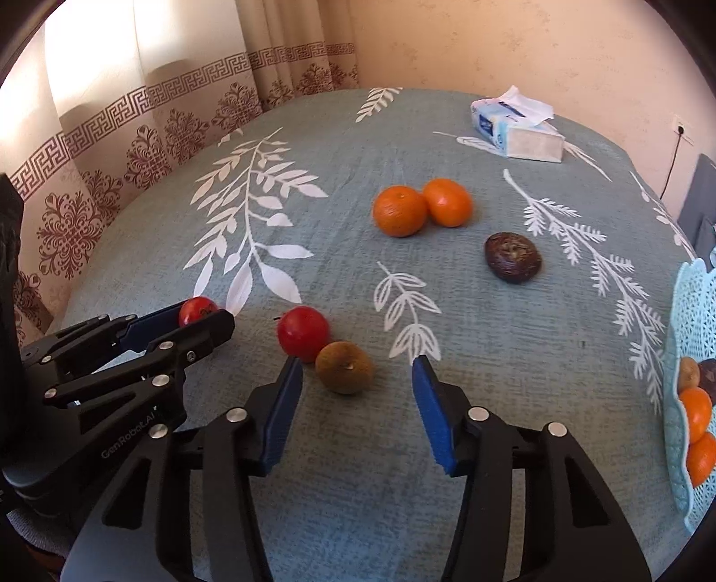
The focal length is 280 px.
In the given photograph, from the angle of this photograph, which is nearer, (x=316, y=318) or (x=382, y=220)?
(x=316, y=318)

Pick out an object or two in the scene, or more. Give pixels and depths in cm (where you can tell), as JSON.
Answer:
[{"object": "tomato", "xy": [197, 310], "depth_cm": 13.6}, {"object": "brown fruit", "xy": [345, 367], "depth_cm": 12.1}, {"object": "dark avocado", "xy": [513, 256], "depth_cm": 15.1}, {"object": "light blue lattice basket", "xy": [685, 314]}, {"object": "tissue box", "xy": [519, 130], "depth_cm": 23.7}]

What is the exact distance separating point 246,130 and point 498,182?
43.6cm

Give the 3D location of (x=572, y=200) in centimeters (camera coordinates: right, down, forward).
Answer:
(22.7, -9.7, 20.8)

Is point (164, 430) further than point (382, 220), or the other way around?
point (382, 220)

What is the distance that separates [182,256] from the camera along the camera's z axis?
22.2 cm

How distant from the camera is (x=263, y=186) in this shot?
0.28 m

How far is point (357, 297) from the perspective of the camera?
0.17m

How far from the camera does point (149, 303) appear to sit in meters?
0.19

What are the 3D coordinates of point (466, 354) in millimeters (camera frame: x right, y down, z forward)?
(60, 33, 137)

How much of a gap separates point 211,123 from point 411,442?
2.208ft

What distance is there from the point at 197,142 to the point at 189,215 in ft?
1.18

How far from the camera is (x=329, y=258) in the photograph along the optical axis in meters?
0.19

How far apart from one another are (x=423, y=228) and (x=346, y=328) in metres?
0.10

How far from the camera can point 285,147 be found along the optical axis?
339 mm

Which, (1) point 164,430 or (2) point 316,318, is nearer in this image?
(1) point 164,430

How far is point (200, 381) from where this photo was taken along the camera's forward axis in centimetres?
14.0

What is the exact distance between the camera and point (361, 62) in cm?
82.8
